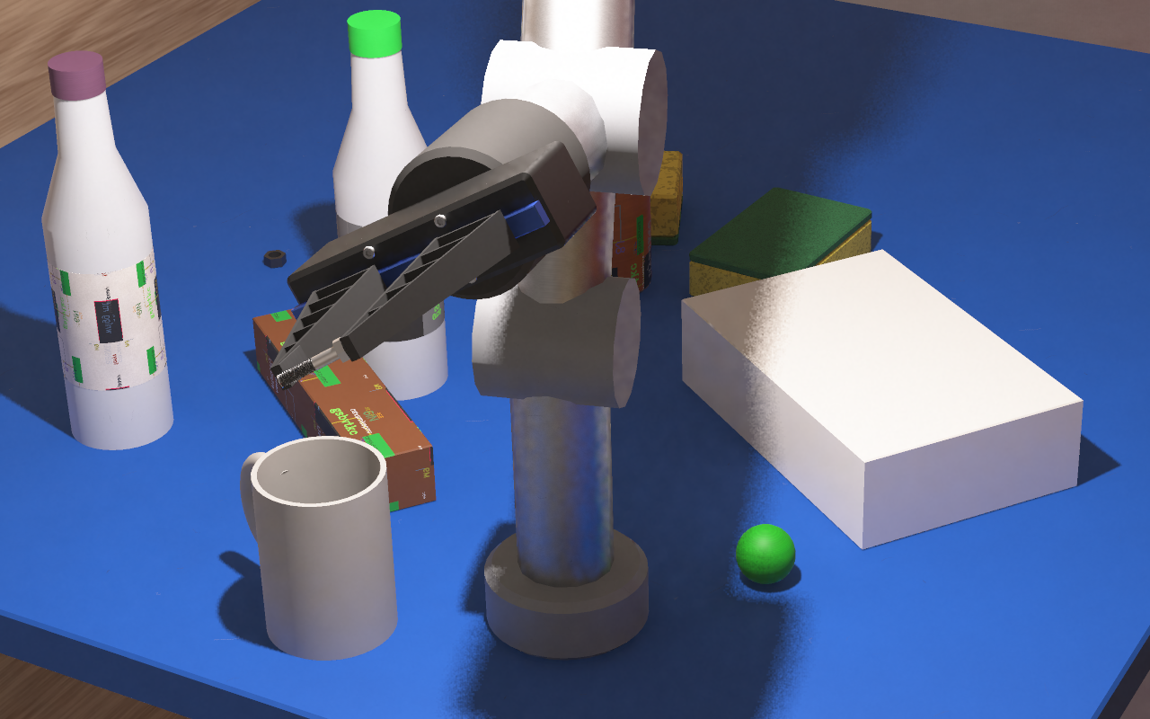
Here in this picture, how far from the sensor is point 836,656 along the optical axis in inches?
51.62

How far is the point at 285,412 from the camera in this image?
1544 millimetres

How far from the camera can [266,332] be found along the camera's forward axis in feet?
5.101

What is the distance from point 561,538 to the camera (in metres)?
1.296

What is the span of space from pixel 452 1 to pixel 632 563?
2.952ft

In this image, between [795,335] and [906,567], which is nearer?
[906,567]

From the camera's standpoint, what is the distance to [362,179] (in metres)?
1.486

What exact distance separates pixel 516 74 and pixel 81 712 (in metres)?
1.166

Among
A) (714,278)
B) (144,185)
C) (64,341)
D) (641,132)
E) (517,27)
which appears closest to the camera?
(641,132)

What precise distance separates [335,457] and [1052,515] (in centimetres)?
39.5

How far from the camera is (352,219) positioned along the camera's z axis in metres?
1.500

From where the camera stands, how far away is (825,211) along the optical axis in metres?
1.688

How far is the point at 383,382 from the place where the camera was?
1546mm

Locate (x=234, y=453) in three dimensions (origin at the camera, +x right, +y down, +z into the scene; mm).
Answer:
(-197, 54, 1503)

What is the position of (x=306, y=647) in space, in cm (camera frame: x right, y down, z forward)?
(-13.6, 14.6, 131.9)

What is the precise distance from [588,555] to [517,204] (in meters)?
0.380

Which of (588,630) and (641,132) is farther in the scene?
(588,630)
